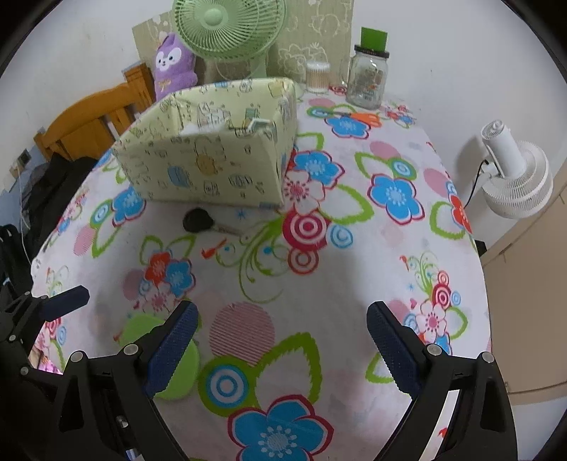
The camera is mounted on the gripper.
distance from camera to point (291, 128) in centimeters?
It's roughly 24.4 cm from the lens.
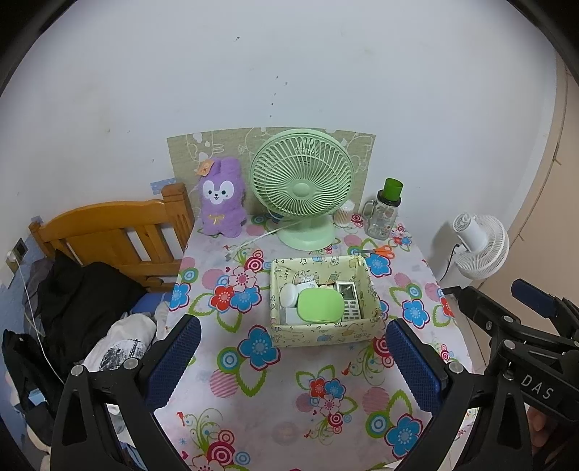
distance from camera to the white floor fan located at (480, 246) in centimeters?
It's roughly 64.9 cm from the lens.
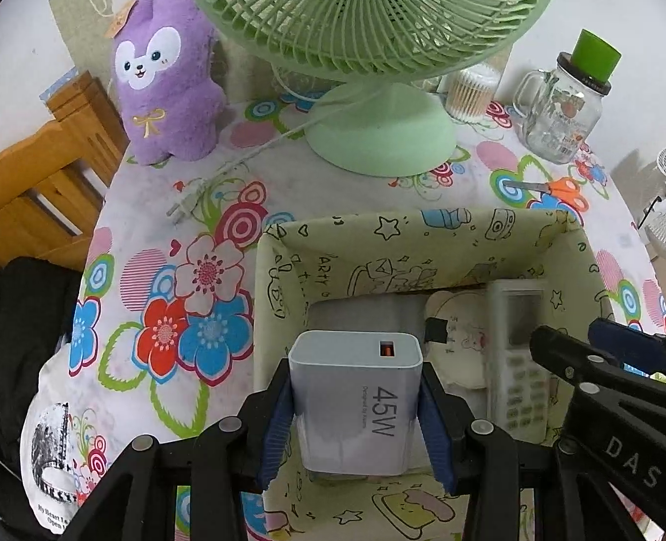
distance from camera to the green desk fan located at (375, 42) in centimeters?
It's roughly 13.8 cm from the lens.
